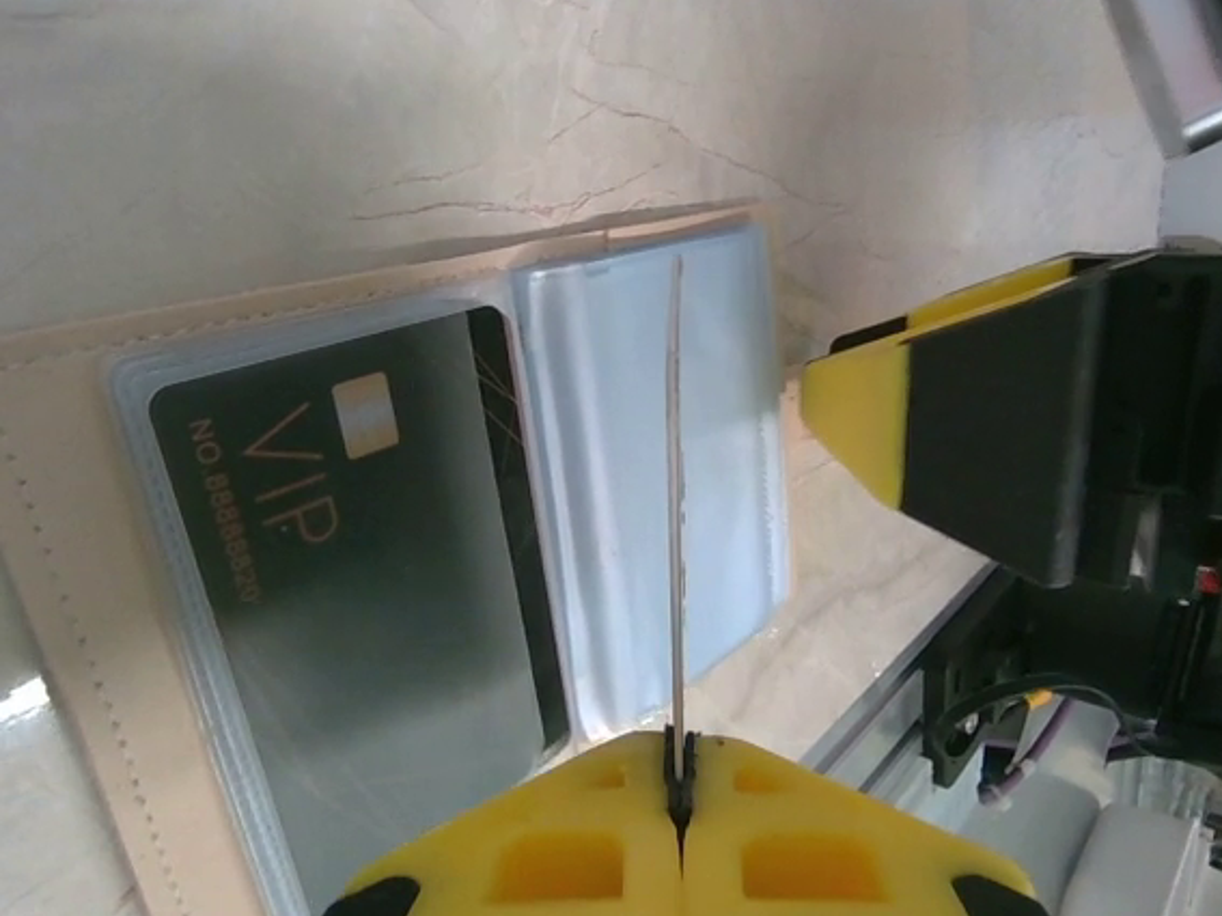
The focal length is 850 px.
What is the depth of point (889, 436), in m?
0.175
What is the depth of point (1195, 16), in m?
0.151
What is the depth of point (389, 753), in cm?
13.3
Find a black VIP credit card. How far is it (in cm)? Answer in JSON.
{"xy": [324, 464], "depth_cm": 12.1}
